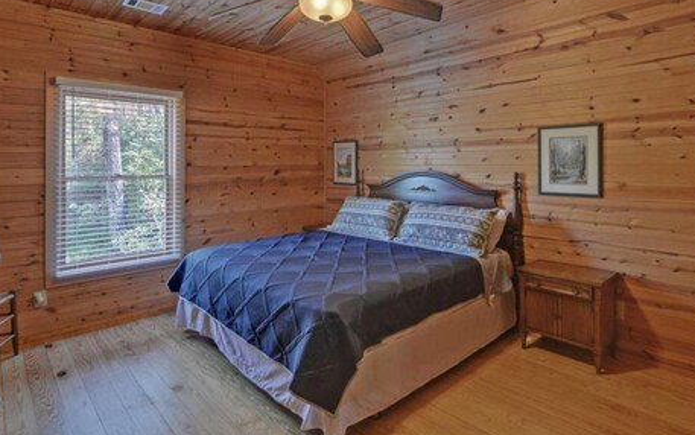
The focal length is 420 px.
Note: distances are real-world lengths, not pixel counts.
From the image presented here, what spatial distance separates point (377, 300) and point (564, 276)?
1.47 m

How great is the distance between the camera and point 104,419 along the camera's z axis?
8.06 ft

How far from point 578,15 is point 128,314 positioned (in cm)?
453

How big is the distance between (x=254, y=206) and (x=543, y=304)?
3.05 meters

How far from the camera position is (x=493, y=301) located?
329cm

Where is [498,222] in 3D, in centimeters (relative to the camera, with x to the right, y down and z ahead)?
(124, 3, 343)

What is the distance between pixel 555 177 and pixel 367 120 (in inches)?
87.1

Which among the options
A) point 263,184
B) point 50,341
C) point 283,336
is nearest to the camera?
point 283,336

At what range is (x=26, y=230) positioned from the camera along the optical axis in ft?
11.1

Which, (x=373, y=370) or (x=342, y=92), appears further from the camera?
(x=342, y=92)

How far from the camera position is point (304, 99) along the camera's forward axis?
5.08 m

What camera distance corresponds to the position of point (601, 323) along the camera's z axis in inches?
112

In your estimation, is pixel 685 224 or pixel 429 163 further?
pixel 429 163

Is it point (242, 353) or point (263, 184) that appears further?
point (263, 184)

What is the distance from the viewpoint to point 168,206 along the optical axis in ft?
13.3

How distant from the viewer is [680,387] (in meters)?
2.68

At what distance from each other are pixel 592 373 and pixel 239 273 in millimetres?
2447

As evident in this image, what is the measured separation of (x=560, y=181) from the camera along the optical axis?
3270 mm

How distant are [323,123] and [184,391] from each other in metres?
3.53

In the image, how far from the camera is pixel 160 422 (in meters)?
2.42

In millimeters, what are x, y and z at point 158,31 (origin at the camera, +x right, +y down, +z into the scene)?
(-1787, -1775, 3846)

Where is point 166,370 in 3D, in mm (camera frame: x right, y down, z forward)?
(-1247, 1039, 2992)

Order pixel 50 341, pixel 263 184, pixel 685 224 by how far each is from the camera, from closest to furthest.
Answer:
pixel 685 224
pixel 50 341
pixel 263 184
